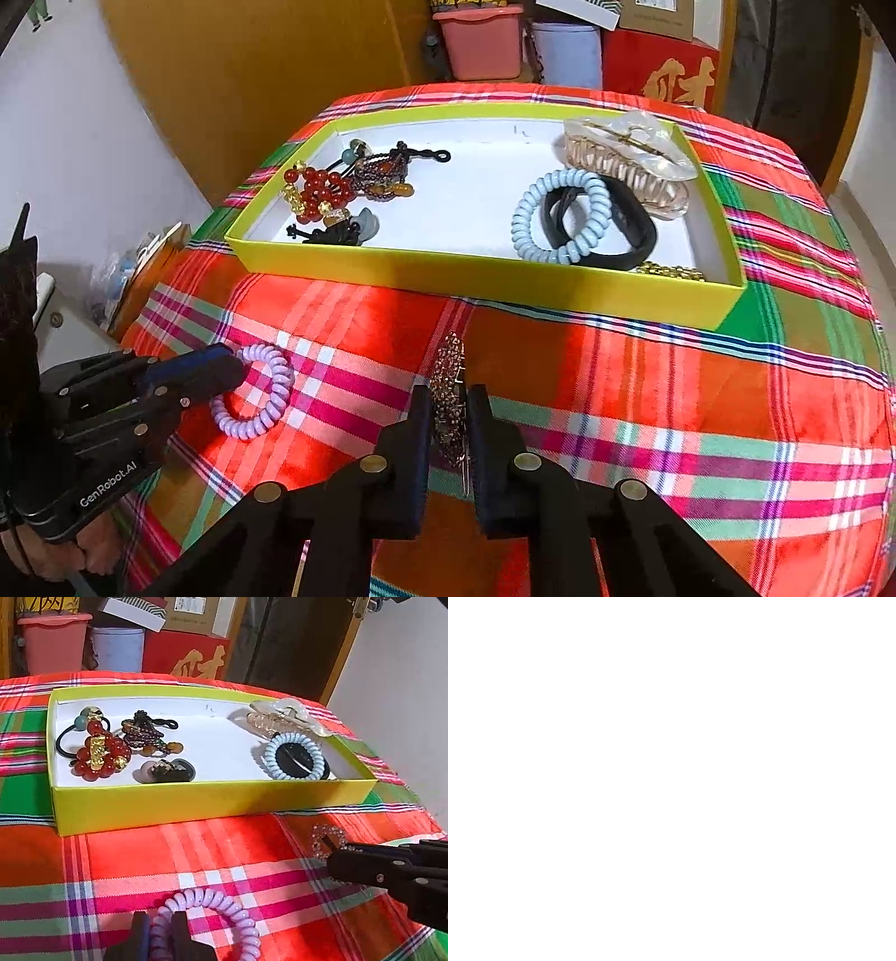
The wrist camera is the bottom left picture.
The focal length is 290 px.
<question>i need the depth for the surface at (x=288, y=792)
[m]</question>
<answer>0.20</answer>
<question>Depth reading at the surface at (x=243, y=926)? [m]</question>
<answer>0.13</answer>
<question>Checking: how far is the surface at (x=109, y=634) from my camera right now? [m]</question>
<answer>0.82</answer>
